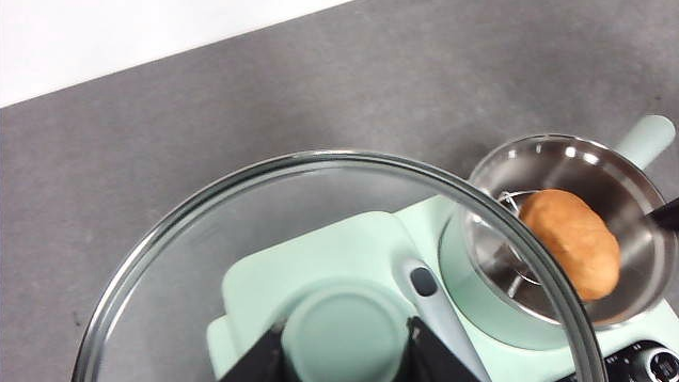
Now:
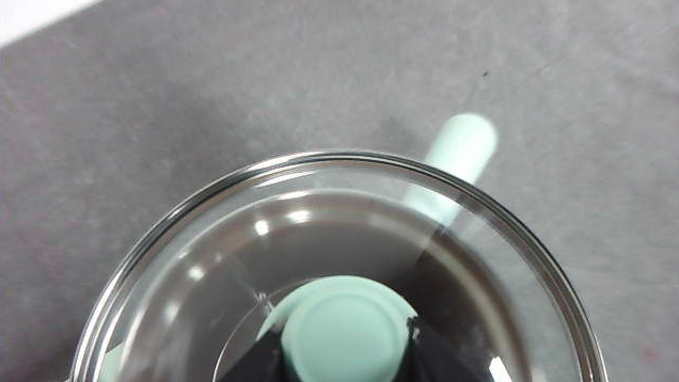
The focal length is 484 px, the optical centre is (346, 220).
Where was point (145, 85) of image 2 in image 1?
[413, 58]
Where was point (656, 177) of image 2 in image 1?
out of view
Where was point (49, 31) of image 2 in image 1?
[352, 8]
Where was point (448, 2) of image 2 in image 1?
[639, 39]
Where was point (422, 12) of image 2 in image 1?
[617, 42]
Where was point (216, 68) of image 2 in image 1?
[461, 55]
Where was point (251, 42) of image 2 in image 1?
[488, 41]
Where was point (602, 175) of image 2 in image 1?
out of view
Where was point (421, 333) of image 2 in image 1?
on the gripper
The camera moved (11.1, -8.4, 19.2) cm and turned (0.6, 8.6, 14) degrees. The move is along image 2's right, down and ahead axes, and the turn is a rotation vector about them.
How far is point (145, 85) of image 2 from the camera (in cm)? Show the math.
Match in image 1: (413, 58)
Lens distortion: small
Corrected for the turn = (413, 58) rotated by (-0.6, -8.6, -14) degrees = (300, 62)
Parallax in x = 300 - 145 = 155 px
Pixels from centre = 300 - 346 = -46 px
Depth = (focal length · move right - pixels from centre · move ahead) / parallax = (484 · 11.1 - (-46) · 19.2) / 155 = (5372.4 - (-883.2)) / 155 = 6255.6 / 155 = 40.4 cm
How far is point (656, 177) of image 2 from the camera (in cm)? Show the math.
Match in image 1: out of view, so can't triangulate
Depth ≈ 39.9 cm
